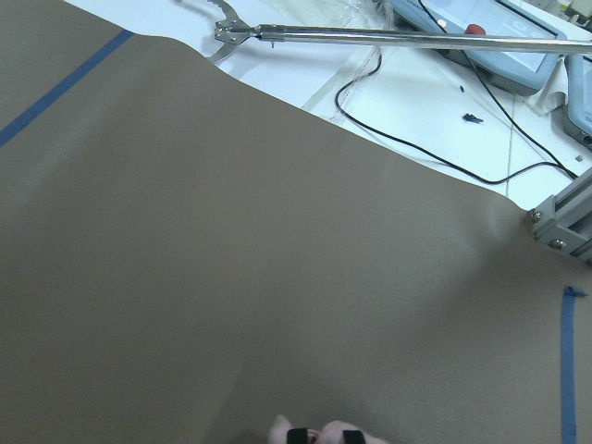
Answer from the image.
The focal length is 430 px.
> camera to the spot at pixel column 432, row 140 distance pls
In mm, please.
I'd estimate 546 millimetres.
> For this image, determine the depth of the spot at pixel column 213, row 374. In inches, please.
Roughly 9.0 inches.
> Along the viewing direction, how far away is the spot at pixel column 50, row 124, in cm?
Roughly 28.8 centimetres from the viewpoint.
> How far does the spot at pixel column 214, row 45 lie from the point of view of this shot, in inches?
Looks like 21.0 inches.
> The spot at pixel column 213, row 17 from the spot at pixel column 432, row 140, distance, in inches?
Best guess: 12.8 inches.
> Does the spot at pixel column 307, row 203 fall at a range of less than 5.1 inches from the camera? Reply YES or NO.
NO
